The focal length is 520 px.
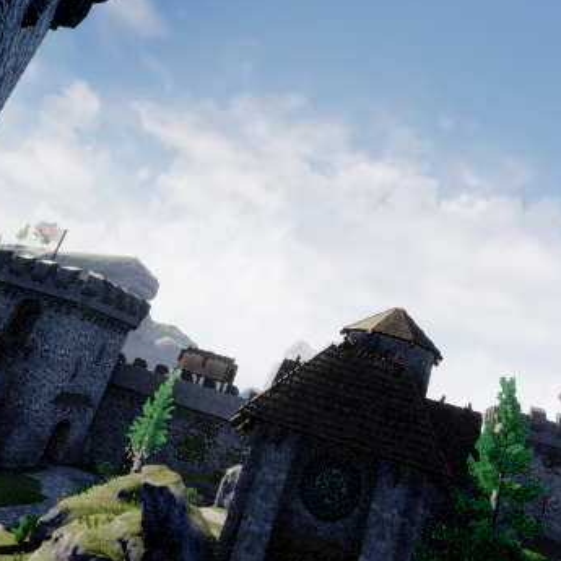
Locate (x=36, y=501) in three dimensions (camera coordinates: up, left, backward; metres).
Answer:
(-14.78, 16.19, -39.80)

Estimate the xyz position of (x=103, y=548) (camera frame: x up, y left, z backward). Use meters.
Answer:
(-8.30, 5.36, -18.22)

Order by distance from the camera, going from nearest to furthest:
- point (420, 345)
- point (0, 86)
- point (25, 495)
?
point (0, 86), point (420, 345), point (25, 495)

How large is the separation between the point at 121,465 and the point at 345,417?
163ft

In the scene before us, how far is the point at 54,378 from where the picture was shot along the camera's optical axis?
5119cm

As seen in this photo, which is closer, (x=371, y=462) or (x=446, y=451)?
(x=371, y=462)

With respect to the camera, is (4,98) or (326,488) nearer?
(4,98)

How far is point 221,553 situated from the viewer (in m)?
17.7

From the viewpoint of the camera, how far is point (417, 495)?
16757 millimetres

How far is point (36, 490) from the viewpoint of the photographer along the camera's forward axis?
4257cm

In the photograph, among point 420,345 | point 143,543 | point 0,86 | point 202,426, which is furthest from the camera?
point 202,426

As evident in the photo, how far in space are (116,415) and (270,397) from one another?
4905 cm

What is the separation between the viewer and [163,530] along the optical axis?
1819cm

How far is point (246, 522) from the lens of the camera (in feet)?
57.6

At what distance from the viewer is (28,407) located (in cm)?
5008

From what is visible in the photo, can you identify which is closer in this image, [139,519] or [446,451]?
[139,519]

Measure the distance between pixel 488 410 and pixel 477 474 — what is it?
144 ft

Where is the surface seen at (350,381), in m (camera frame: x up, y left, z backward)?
(-3.53, -2.67, -19.00)

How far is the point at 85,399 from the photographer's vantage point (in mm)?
56252

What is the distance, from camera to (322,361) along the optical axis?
19732 millimetres

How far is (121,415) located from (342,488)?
49905 mm

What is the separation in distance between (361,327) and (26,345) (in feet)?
112

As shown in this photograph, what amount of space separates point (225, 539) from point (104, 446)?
48778 millimetres
